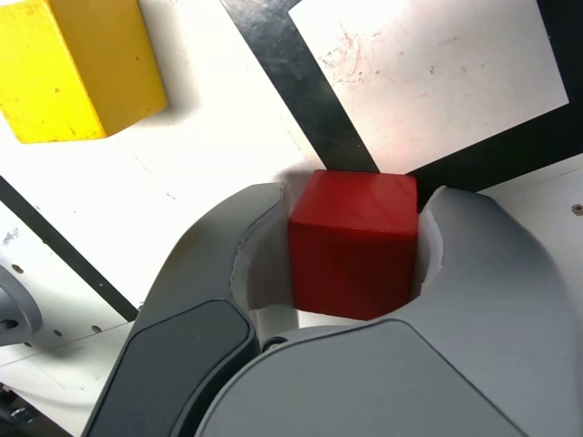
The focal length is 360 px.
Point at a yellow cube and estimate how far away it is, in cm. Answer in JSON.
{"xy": [79, 75], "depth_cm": 10.5}
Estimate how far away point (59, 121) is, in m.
0.116
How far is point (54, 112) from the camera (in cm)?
11.4
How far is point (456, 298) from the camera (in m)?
0.066
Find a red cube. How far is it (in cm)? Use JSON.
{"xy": [352, 220], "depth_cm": 11.0}
